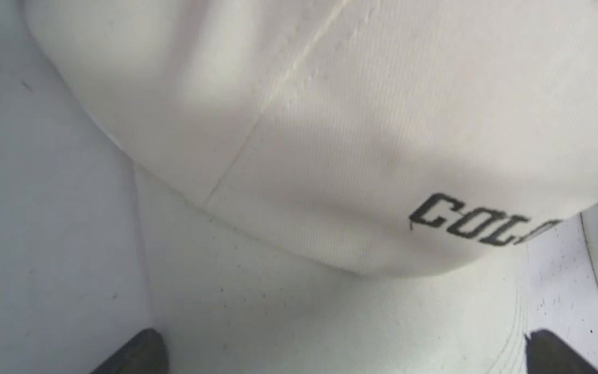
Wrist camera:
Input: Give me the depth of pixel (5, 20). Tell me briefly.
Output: Estimated at 9.6 centimetres.
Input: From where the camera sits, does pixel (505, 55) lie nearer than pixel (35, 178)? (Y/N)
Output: Y
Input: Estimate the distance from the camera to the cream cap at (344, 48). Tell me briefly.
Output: The depth is 6.9 centimetres.
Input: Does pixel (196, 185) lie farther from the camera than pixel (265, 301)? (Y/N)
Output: N
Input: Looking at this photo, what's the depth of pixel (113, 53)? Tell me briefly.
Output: Estimated at 8.8 centimetres.
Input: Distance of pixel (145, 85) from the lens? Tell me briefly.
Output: Close to 8.9 centimetres.
